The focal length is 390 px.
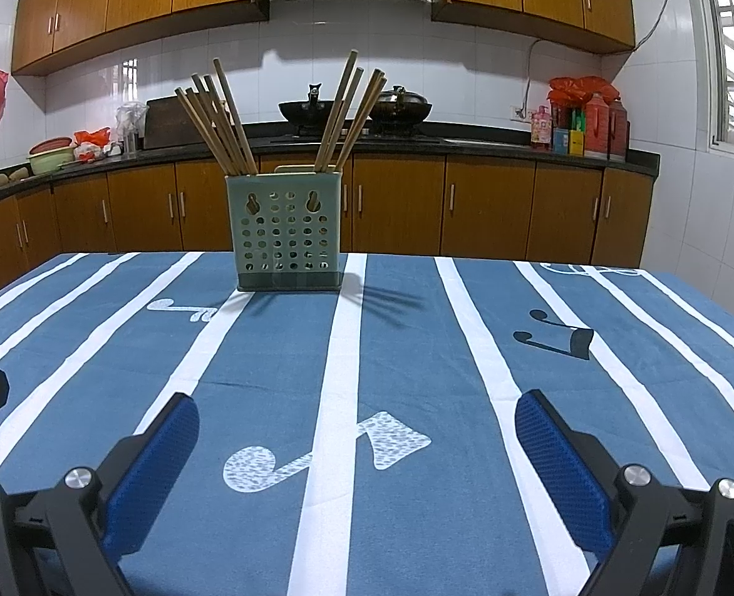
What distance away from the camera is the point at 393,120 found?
1.639m

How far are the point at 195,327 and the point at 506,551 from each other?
0.349 meters

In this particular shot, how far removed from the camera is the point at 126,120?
1694mm

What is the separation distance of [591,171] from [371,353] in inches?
67.38

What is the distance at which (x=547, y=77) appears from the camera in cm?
183.7

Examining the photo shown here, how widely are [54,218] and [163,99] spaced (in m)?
0.902

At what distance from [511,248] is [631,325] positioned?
4.405 feet

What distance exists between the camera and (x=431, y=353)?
349 millimetres

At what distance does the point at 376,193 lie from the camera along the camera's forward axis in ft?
5.077

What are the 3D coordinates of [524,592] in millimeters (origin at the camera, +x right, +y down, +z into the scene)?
(81, 150, 141)

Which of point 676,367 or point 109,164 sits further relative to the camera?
point 109,164

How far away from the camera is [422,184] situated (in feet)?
5.057

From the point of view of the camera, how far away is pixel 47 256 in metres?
1.423

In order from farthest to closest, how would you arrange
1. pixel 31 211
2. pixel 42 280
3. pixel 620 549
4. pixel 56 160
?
pixel 56 160 > pixel 31 211 > pixel 42 280 > pixel 620 549

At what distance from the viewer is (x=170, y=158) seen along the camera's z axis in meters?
1.425

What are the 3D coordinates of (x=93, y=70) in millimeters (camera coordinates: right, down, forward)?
(-1722, -1435, 1647)

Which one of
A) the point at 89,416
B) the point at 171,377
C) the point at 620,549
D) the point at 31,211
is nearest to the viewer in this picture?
the point at 620,549

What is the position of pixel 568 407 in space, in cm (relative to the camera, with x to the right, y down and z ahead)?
(16.4, 8.9, 27.2)

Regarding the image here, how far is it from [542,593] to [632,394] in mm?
214

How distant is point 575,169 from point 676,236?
0.638 metres

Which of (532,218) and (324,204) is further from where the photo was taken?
(532,218)

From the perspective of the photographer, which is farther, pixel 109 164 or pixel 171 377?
pixel 109 164

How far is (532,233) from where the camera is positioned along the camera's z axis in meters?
1.647
